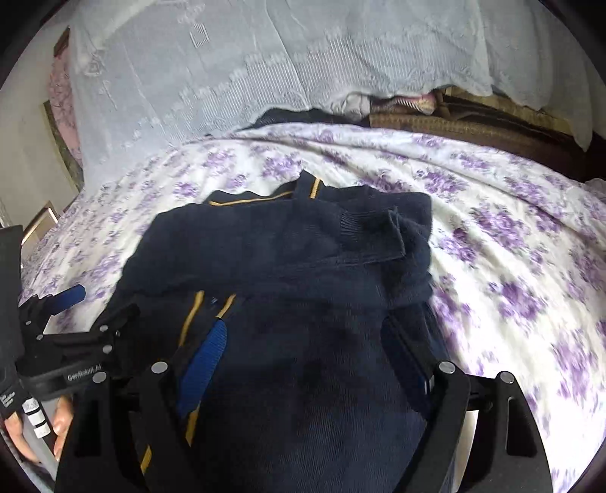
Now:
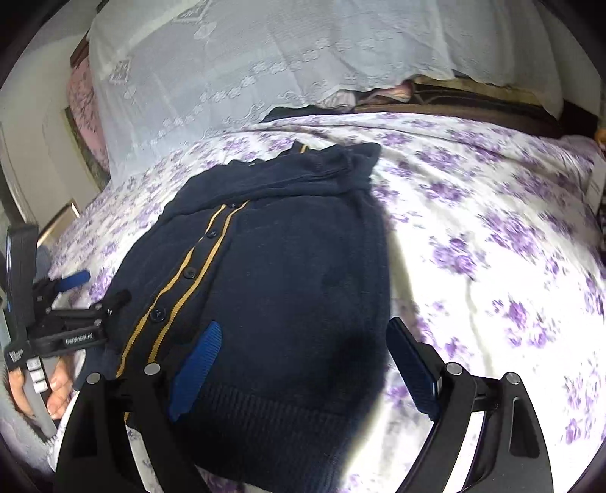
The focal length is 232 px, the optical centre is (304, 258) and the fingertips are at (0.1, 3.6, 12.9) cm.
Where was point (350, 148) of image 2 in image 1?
[394, 205]
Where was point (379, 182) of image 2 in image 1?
[440, 280]
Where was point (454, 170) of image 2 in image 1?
[520, 251]
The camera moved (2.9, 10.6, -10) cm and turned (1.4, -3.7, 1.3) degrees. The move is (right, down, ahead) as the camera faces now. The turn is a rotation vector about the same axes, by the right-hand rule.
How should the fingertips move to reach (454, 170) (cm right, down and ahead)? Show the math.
Match in image 1: (520, 251)
Lens distortion: too large to triangulate
Estimated depth ≈ 23.8 cm
Right of the camera ≈ 19.3 cm
Down from the camera ≈ -11.2 cm
From the fingertips = (right, down, depth) - fingertips = (19.3, -11.2, 23.8) - (0.1, 3.6, 12.9) = (19.2, -14.8, 10.9) cm
Would the fingertips close on that exact spot? no
